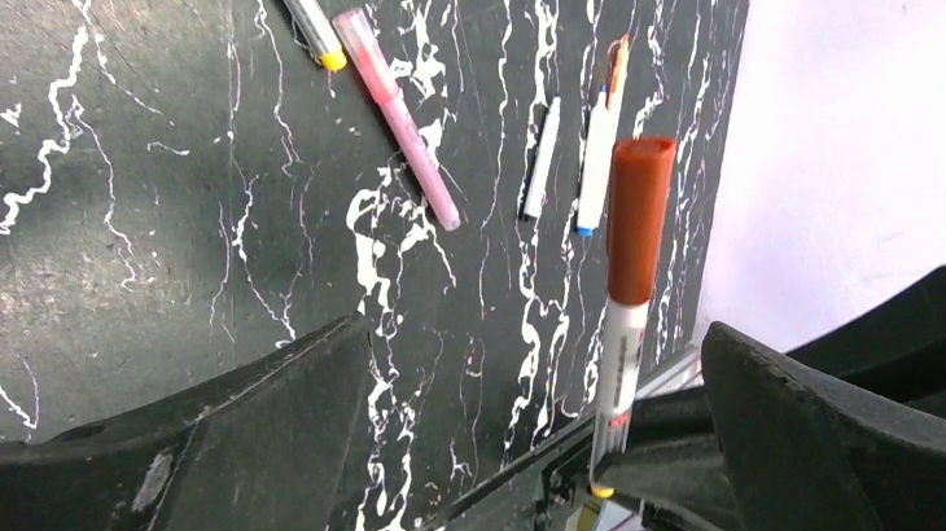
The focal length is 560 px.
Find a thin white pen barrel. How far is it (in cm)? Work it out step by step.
Location: (535, 193)
Edges: (530, 217), (556, 98)
Apparent size = √((556 - 530)² + (217 - 98)²) = 122 px
Real size ≈ 7.9 cm
Distance from the camera = focal length × real size / apparent size = 560 × 7.9 / 122 = 36.3 cm
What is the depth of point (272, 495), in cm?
10.0
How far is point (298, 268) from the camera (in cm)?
24.3
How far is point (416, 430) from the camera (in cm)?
33.1
